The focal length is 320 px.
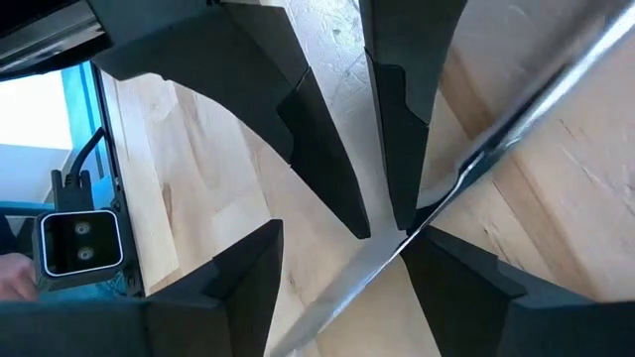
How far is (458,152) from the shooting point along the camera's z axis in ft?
0.315

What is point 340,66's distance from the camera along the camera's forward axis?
4.75 inches

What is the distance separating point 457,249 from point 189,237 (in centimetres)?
14.4

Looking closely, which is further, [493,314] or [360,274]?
[360,274]

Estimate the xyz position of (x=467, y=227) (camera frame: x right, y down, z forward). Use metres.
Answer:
(0.044, 0.014, 0.094)

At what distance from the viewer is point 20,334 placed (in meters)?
0.034

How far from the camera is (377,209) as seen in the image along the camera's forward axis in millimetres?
111

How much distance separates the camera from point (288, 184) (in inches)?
5.27

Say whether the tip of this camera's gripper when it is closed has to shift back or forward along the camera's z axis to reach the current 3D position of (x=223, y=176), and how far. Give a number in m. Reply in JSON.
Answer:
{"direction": "forward", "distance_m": 0.050}

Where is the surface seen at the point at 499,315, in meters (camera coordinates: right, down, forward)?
(0.035, 0.026, 0.061)

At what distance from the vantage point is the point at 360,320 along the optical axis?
0.113 meters

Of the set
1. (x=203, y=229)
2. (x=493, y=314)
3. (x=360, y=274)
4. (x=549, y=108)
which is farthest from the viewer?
(x=203, y=229)

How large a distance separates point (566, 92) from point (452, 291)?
5.8cm

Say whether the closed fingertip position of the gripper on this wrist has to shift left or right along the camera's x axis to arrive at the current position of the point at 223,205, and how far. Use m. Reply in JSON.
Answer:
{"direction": "left", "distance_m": 0.057}

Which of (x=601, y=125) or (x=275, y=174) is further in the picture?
(x=275, y=174)

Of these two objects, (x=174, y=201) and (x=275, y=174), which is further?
(x=174, y=201)

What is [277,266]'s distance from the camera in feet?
0.295

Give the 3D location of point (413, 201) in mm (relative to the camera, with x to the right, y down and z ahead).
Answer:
(28, 7, 95)

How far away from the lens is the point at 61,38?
0.201 feet

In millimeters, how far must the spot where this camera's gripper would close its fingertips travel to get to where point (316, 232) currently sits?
20

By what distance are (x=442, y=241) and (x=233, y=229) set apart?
0.330 ft

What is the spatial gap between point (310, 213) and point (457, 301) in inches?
2.58

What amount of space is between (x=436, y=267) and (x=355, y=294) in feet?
0.130

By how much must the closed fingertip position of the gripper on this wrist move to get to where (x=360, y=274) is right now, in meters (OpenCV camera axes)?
(0.005, 0.015, 0.005)

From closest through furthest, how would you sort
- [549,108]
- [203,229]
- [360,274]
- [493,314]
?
[493,314] → [549,108] → [360,274] → [203,229]

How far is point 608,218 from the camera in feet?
0.250

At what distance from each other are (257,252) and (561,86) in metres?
0.087
